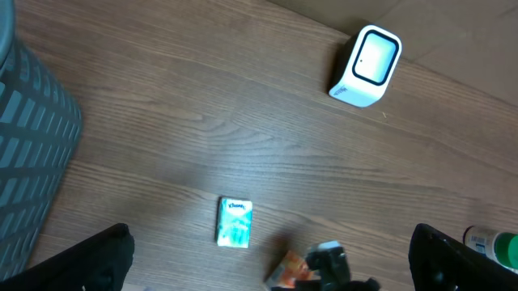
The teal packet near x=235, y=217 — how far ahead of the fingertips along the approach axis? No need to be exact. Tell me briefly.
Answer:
Roughly 25 cm ahead of the tips.
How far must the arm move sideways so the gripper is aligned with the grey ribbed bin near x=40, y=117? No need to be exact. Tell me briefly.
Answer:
21 cm to the left or so.
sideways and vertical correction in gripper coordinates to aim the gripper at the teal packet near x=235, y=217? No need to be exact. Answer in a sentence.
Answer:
Move the gripper 4 cm to the left and 21 cm down.
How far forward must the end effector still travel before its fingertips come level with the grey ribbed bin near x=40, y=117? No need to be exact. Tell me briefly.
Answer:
It's 16 cm.
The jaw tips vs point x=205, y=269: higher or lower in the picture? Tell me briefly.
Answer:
The jaw tips are higher in the picture.
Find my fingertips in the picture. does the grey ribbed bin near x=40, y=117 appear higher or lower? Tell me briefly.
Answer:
The grey ribbed bin near x=40, y=117 is higher in the picture.
